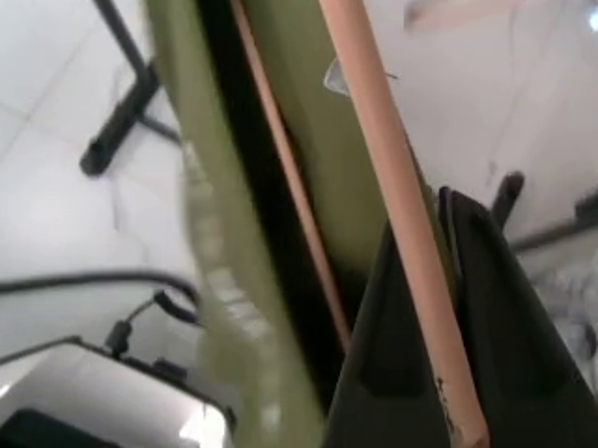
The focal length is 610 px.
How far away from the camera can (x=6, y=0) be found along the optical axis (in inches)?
47.74

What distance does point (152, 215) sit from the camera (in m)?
1.149

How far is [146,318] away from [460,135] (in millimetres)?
683

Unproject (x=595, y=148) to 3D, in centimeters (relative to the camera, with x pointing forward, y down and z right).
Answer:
(118.5, -15.7, 61.1)

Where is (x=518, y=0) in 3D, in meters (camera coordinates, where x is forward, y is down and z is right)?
(1.242, -0.477, 0.466)

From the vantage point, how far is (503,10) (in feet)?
4.065

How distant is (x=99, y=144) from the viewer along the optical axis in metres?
1.138

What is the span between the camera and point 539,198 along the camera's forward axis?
1163 millimetres

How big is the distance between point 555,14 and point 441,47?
27.1 cm

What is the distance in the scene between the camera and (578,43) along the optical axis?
4.030 feet

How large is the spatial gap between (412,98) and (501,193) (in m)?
0.261

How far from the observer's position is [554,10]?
4.065 feet

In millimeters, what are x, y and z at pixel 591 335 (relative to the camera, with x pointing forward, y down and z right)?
(632, 123, 322)

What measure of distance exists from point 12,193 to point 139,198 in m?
0.216

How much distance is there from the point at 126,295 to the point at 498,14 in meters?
0.926

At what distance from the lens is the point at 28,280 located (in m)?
1.118

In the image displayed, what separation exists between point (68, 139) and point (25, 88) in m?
0.124

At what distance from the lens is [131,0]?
1190mm
